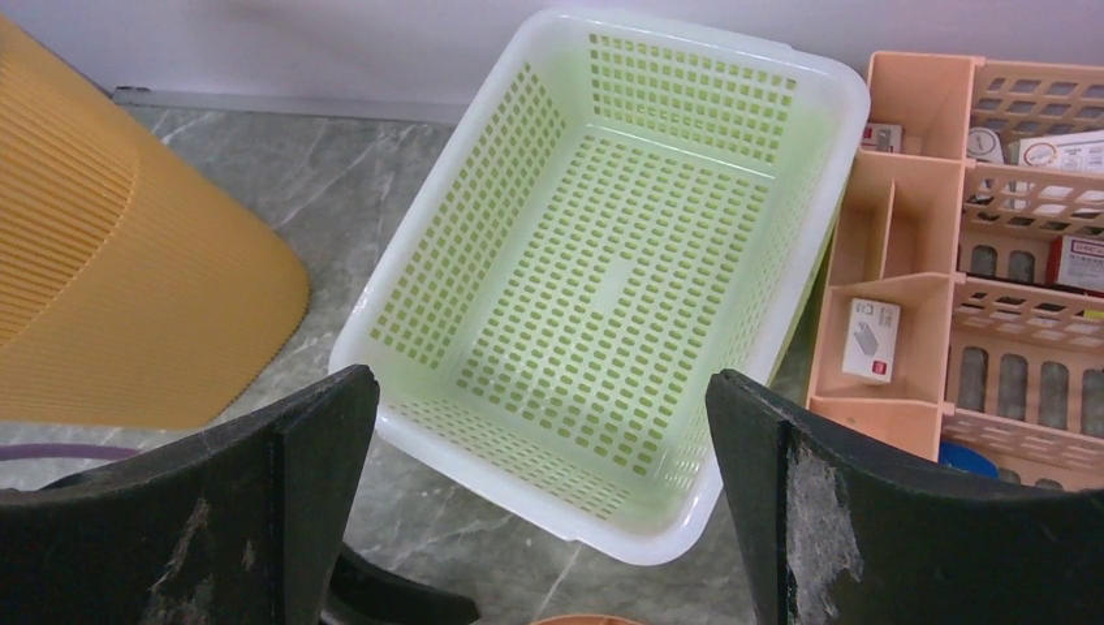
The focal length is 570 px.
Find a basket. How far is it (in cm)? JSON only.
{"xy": [599, 261], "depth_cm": 48.0}
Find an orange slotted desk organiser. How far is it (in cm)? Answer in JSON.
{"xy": [155, 289], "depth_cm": 38.7}
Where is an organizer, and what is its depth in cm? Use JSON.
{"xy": [952, 220], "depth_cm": 35.1}
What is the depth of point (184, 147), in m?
0.637
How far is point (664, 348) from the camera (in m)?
0.440
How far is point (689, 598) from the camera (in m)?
0.391
